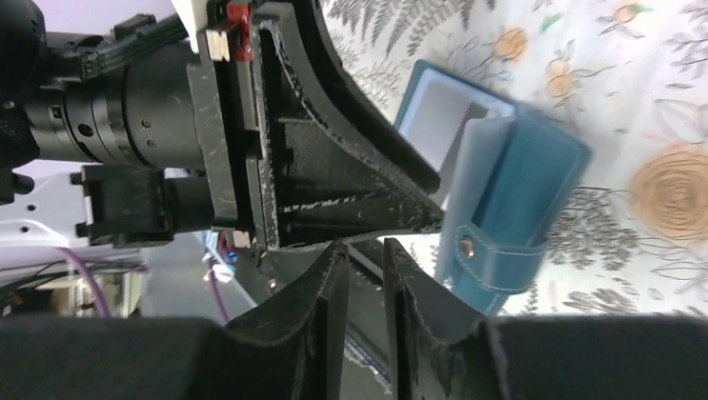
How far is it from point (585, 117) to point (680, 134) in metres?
0.041

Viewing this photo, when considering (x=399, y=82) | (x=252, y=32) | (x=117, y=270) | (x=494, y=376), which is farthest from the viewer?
(x=117, y=270)

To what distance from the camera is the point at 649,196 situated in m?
0.185

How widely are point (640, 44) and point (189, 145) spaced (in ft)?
0.673

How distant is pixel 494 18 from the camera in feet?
0.774

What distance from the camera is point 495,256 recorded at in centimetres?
19.4

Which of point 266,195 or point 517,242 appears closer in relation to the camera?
point 266,195

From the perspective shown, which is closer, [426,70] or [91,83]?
[91,83]

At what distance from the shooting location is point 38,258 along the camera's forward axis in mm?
676

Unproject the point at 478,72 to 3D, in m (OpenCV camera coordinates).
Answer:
(0.076, -0.077, 0.245)

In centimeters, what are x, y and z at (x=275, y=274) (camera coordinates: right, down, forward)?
(-7.8, 7.5, 42.0)

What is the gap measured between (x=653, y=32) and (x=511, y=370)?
0.696ft

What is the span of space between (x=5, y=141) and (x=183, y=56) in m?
0.077

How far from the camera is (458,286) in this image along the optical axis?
9.05 inches

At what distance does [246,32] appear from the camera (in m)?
0.139

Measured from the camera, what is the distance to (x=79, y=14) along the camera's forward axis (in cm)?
58.0

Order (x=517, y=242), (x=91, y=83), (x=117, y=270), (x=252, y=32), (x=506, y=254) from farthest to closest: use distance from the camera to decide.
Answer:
(x=117, y=270) → (x=517, y=242) → (x=506, y=254) → (x=91, y=83) → (x=252, y=32)

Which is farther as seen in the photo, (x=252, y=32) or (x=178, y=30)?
(x=178, y=30)

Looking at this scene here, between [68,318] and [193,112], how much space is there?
124 mm

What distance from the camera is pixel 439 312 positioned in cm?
8.0

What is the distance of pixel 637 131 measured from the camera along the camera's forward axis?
0.187 metres

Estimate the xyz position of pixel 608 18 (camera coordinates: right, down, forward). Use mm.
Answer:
(123, -88, 192)

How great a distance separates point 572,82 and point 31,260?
0.795m
